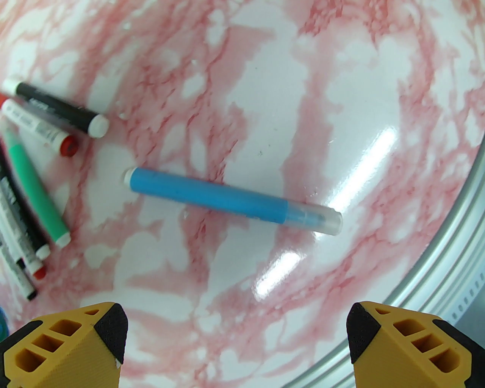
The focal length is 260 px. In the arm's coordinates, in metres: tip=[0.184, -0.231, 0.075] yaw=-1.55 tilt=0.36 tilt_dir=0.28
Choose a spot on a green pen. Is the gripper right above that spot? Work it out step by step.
Green pen: pixel (34, 190)
Where the gripper would land: (233, 253)
Gap right in the picture ≈ -0.154 m
Gap up in the picture ≈ 0.040 m
Picture right, in the arm's axes = (cos(yaw), sin(yaw)) = (cos(-1.55), sin(-1.55)) = (0.021, -1.000)
Picture up, in the arm's axes = (-sin(yaw), cos(yaw)) = (1.000, 0.021)
Move = gap right × picture right + gap up × picture up = -0.154 × (0.021, -1.000) + 0.040 × (1.000, 0.021) = (0.037, 0.155) m
Target = tip + move = (0.184, -0.231) + (0.037, 0.155) = (0.221, -0.076) m
Distance to move = √(0.037² + 0.155²) = 0.159 m
Lined up (within 0.02 m)? 0.159 ≥ 0.02, so no
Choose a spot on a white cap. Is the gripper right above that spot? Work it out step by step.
White cap: pixel (99, 126)
Where the gripper would land: (233, 253)
Gap right in the picture ≈ -0.085 m
Gap up in the picture ≈ 0.081 m
Picture right, in the arm's axes = (cos(yaw), sin(yaw)) = (cos(-1.55), sin(-1.55)) = (0.021, -1.000)
Picture up, in the arm's axes = (-sin(yaw), cos(yaw)) = (1.000, 0.021)
Move = gap right × picture right + gap up × picture up = -0.085 × (0.021, -1.000) + 0.081 × (1.000, 0.021) = (0.079, 0.087) m
Target = tip + move = (0.184, -0.231) + (0.079, 0.087) = (0.263, -0.144) m
Distance to move = √(0.079² + 0.087²) = 0.118 m
Lined up (within 0.02 m)? 0.118 ≥ 0.02, so no
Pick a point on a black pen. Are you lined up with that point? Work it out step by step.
Black pen: pixel (52, 110)
Where the gripper would land: (233, 253)
Gap right in the picture ≈ -0.127 m
Gap up in the picture ≈ 0.097 m
Picture right, in the arm's axes = (cos(yaw), sin(yaw)) = (cos(-1.55), sin(-1.55)) = (0.021, -1.000)
Picture up, in the arm's axes = (-sin(yaw), cos(yaw)) = (1.000, 0.021)
Move = gap right × picture right + gap up × picture up = -0.127 × (0.021, -1.000) + 0.097 × (1.000, 0.021) = (0.094, 0.129) m
Target = tip + move = (0.184, -0.231) + (0.094, 0.129) = (0.278, -0.102) m
Distance to move = √(0.094² + 0.129²) = 0.160 m
Lined up (within 0.02 m)? 0.160 ≥ 0.02, so no
